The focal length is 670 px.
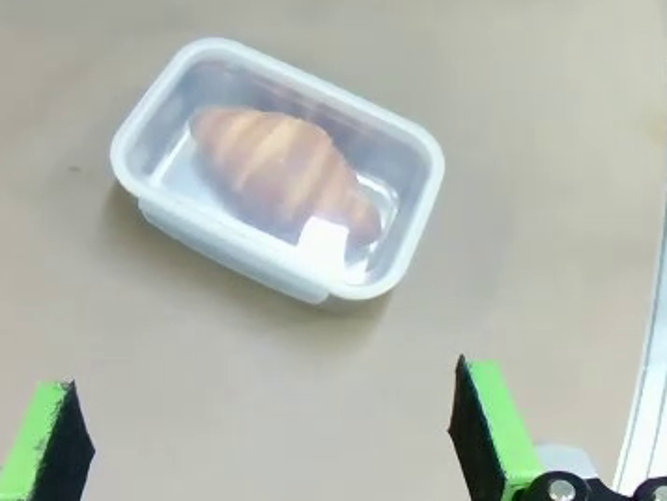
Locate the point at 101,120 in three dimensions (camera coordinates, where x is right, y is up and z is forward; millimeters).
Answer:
(-168, 94, 465)

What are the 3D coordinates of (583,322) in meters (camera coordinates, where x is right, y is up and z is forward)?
(0.188, -0.055, 0.482)

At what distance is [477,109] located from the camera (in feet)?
1.795

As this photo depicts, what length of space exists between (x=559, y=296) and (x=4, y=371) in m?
0.389

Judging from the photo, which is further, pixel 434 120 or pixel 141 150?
pixel 434 120

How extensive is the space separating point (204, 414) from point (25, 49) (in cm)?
31.7

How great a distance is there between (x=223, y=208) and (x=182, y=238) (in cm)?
3.8

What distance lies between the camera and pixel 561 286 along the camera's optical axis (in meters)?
0.491

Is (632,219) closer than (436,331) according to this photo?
No

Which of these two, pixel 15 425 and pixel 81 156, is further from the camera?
pixel 81 156

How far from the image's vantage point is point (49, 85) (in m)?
0.468

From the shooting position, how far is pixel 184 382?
0.401 metres

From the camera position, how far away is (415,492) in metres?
0.404

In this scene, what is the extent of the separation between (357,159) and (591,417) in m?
0.253

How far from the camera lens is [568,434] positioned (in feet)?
1.446

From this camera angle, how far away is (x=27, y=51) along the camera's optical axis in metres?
0.476

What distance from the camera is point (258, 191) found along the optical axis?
1.519 ft

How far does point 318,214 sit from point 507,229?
0.484 ft

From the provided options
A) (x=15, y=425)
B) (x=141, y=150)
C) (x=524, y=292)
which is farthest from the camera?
(x=524, y=292)

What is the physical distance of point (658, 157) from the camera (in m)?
0.576

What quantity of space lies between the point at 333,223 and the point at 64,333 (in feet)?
0.640

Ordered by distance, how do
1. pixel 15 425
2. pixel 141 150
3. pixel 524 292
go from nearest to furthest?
1. pixel 15 425
2. pixel 141 150
3. pixel 524 292

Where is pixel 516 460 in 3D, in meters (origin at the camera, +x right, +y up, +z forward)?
(0.033, -0.037, 0.112)
